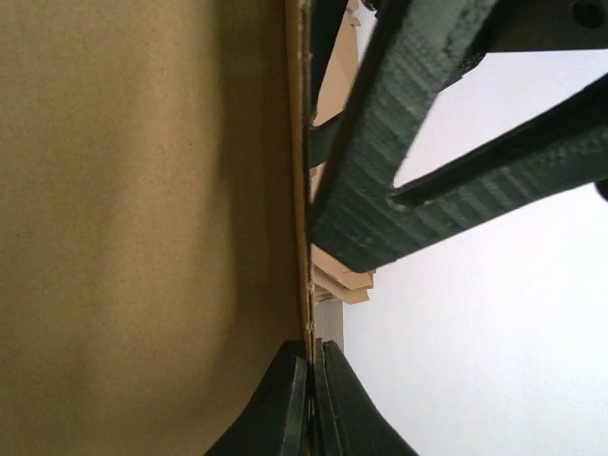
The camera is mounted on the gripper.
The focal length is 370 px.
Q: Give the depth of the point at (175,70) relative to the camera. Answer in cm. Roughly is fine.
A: about 8 cm
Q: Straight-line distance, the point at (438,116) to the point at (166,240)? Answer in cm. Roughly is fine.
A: about 65 cm
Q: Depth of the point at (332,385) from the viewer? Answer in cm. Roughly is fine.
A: about 7 cm
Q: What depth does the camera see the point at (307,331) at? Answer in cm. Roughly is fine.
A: about 8 cm
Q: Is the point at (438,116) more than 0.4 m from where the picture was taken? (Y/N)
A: Y
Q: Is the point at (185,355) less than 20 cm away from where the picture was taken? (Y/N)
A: Y
